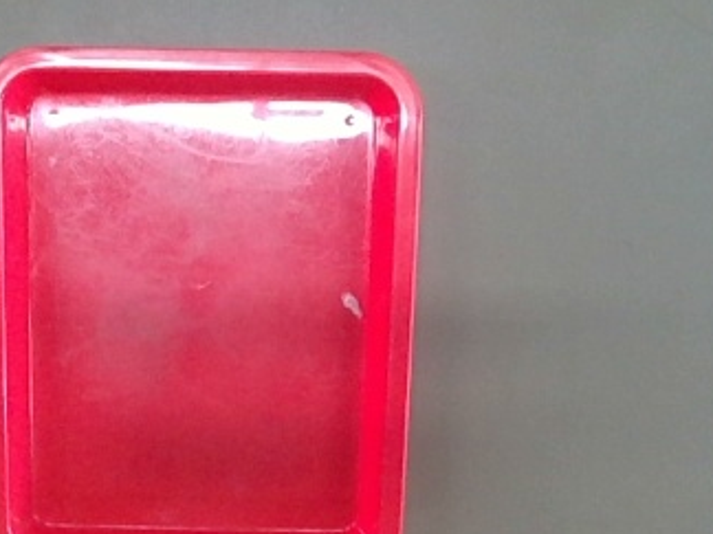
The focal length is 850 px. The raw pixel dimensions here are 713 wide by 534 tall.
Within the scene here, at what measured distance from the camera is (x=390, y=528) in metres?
0.547

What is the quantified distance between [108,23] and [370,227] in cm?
20.7

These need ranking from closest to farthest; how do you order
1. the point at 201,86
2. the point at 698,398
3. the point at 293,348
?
the point at 201,86 → the point at 293,348 → the point at 698,398

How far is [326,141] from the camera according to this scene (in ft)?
1.772

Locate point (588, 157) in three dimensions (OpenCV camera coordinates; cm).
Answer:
(14.3, -6.9, 56.8)

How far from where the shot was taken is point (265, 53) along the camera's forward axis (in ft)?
1.659

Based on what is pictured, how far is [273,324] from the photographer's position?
54.8cm

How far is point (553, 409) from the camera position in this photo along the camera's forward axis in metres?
0.582

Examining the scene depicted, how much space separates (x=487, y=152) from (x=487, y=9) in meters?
0.087

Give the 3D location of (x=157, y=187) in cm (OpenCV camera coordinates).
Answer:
(-12.6, -5.0, 52.8)

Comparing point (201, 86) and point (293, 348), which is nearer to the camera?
point (201, 86)

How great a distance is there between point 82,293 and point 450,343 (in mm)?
240

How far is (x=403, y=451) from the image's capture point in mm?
548

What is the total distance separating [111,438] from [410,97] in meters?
0.287

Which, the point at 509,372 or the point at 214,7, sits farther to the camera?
the point at 509,372

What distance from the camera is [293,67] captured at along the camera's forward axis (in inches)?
19.98

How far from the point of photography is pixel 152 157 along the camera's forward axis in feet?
1.726

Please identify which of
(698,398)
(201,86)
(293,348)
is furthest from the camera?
(698,398)

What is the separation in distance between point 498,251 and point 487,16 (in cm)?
14.6

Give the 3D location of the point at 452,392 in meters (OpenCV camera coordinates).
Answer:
(0.061, 0.082, 0.571)

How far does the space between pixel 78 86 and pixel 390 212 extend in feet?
0.678

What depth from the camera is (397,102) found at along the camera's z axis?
1.706 feet

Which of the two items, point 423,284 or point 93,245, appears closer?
point 93,245
